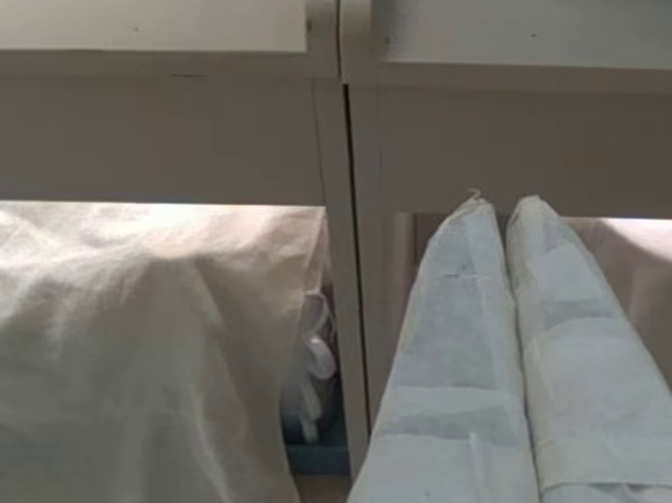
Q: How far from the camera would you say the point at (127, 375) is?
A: 789 millimeters
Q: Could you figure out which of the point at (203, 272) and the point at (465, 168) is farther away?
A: the point at (203, 272)
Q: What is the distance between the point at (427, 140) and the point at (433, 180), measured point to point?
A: 29 millimeters
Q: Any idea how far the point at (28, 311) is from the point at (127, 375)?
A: 93 millimeters
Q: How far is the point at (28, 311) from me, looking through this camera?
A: 791 millimeters
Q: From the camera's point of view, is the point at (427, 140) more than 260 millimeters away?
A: yes
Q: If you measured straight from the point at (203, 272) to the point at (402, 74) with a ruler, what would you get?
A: 343 millimeters
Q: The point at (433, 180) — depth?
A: 512 millimeters
